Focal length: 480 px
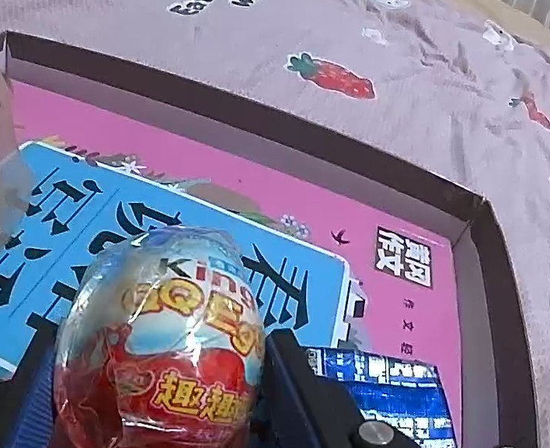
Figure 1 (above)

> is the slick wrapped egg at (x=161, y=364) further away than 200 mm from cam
no
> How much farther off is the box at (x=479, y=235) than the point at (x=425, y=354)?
approximately 53 mm
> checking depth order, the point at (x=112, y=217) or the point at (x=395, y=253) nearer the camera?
the point at (x=112, y=217)
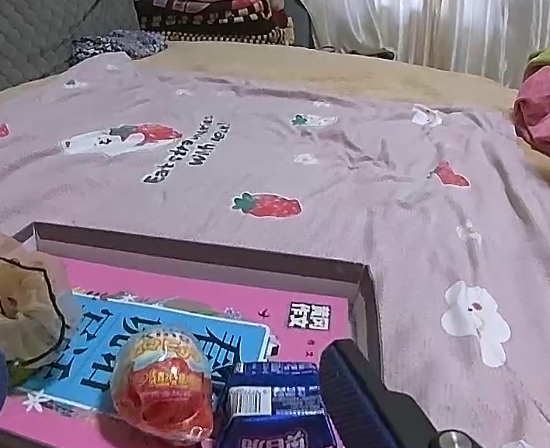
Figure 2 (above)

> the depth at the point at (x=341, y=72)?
approximately 1333 mm
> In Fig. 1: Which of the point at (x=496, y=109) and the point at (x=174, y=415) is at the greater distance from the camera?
the point at (x=496, y=109)
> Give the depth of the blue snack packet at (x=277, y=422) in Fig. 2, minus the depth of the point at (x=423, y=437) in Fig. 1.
103 mm
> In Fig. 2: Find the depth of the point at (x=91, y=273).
approximately 383 mm
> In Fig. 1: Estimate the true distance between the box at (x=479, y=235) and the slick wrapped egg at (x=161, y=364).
approximately 200 mm
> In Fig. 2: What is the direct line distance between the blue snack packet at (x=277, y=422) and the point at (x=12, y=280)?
approximately 182 mm
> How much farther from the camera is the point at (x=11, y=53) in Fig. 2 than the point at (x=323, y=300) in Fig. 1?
853 mm
